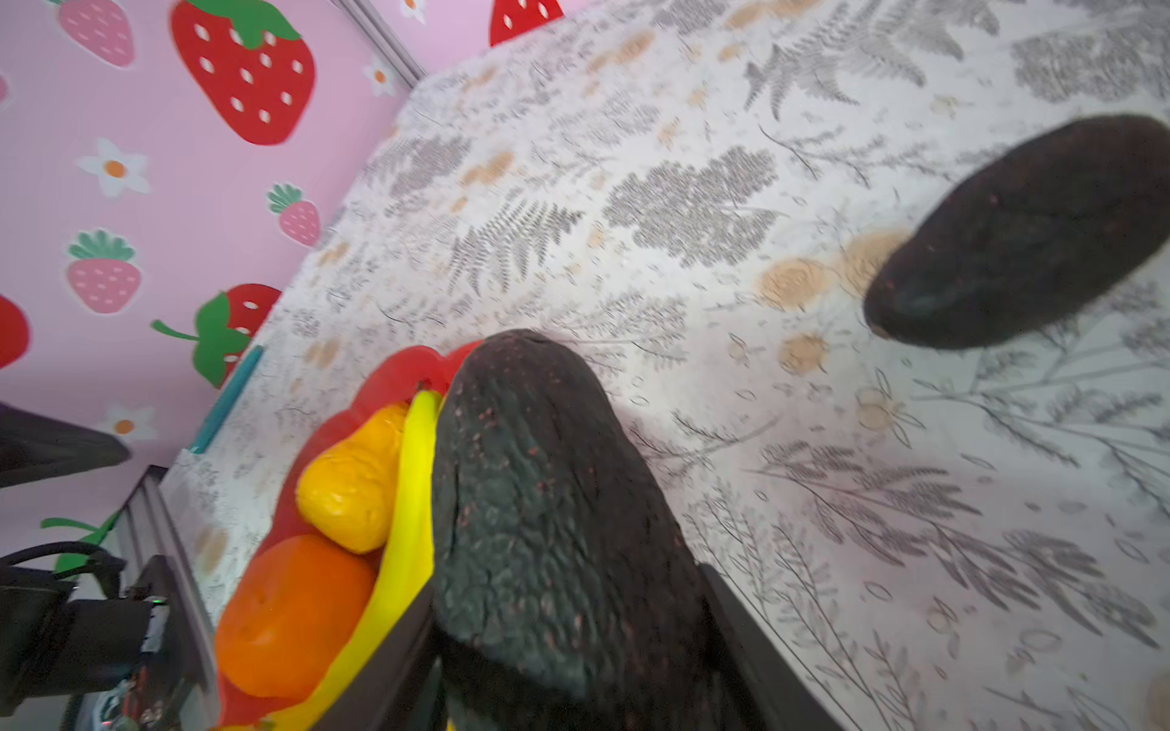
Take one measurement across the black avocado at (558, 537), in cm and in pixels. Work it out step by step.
Physical span ≈ 4.5 cm
Opposite edges: (435, 555), (675, 520)
Span in the image = √((675 − 435)² + (555 − 520)²) = 243 px
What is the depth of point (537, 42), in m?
0.53
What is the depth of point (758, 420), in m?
0.19
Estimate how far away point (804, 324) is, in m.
0.20
